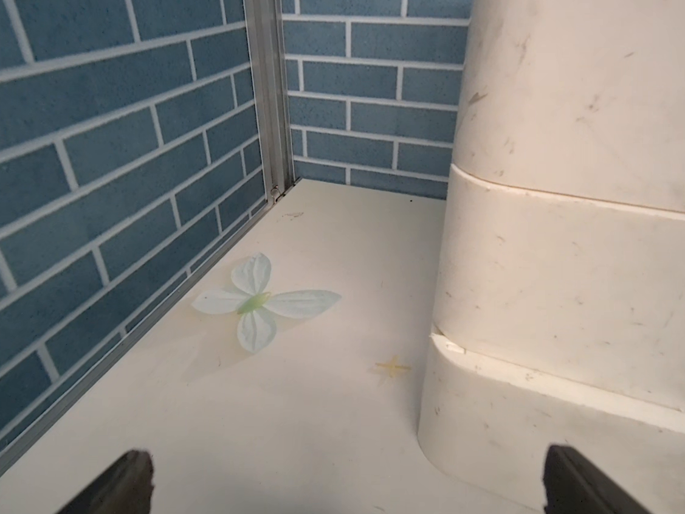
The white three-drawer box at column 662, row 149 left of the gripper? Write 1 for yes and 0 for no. 0
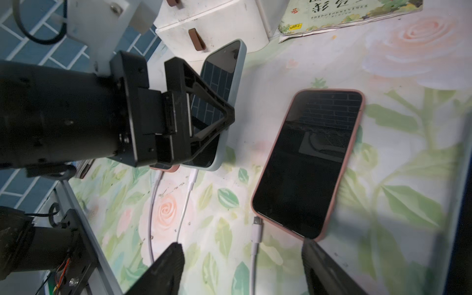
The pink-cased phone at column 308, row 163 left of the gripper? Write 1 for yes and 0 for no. 0
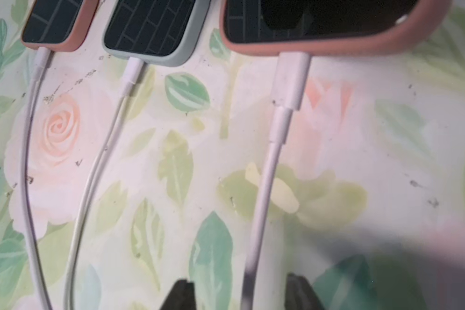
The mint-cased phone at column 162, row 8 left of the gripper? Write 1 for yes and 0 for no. 1
